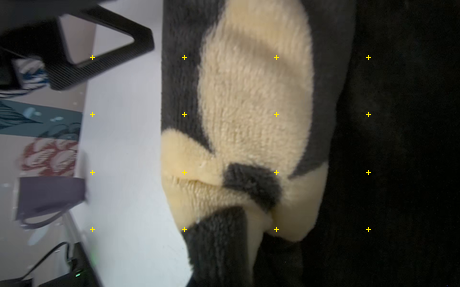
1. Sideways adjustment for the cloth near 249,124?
0.7 cm right, more or less.
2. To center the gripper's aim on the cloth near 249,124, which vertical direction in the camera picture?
In the picture, up.
